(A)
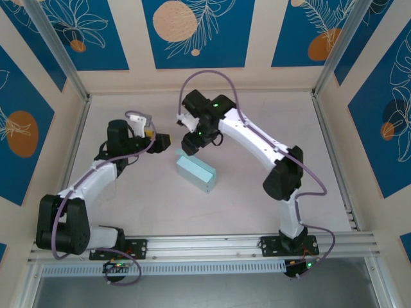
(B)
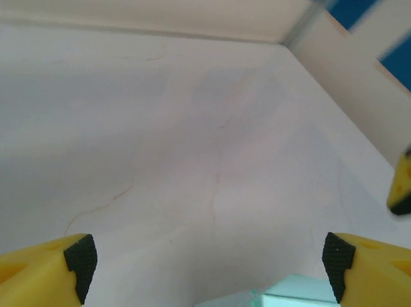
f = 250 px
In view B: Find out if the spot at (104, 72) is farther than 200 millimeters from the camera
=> yes
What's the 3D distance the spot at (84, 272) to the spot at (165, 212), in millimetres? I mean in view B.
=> 205 millimeters
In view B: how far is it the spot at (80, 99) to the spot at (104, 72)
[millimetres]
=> 71 millimeters
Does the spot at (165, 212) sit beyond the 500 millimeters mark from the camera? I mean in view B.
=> no
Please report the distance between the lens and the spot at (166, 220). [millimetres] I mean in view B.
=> 285 millimeters
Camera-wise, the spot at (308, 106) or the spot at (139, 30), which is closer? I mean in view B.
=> the spot at (139, 30)
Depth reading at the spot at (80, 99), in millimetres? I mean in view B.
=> 325 millimeters
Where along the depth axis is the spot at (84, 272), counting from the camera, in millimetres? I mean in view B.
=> 87 millimeters
